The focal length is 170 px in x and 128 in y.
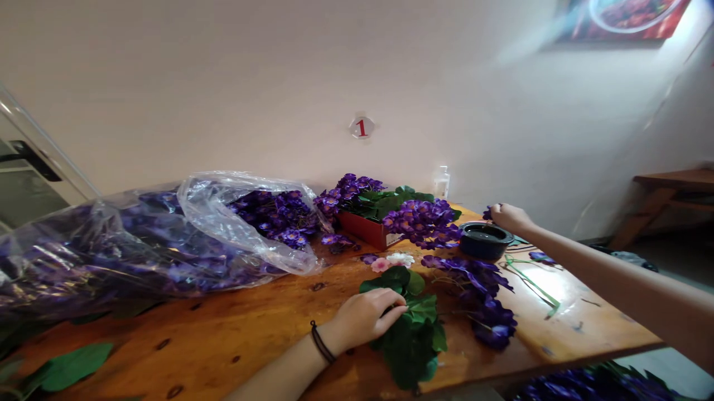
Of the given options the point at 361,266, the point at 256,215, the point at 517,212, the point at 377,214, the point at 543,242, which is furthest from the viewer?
the point at 256,215

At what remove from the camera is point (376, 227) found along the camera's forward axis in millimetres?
468

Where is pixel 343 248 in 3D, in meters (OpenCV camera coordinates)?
(-0.037, 0.184, 0.516)

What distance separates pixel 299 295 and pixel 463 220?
613mm

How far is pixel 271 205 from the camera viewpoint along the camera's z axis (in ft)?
2.049

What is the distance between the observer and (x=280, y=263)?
345mm

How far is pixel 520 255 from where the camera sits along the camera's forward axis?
43.1 cm

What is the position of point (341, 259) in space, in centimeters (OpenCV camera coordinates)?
(-3.9, 20.9, 46.9)

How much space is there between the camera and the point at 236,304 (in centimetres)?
35.6

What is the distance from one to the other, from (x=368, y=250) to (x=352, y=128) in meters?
0.590

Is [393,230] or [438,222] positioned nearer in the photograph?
[438,222]

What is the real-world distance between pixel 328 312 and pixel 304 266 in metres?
0.116

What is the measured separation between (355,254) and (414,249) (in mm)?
167

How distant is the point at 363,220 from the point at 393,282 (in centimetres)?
21.7

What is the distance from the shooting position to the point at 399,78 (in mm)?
638

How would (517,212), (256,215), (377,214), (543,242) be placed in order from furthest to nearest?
(256,215) → (377,214) → (517,212) → (543,242)

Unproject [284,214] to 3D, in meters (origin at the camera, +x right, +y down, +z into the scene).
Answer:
(-0.253, 0.060, 0.613)

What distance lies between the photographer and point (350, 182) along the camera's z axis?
59.1cm

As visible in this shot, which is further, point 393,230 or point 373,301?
point 393,230

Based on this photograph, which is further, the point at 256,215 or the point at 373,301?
the point at 256,215

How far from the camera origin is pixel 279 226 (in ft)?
1.928

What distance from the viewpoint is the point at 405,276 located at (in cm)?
34.6

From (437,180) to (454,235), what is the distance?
53.8 cm
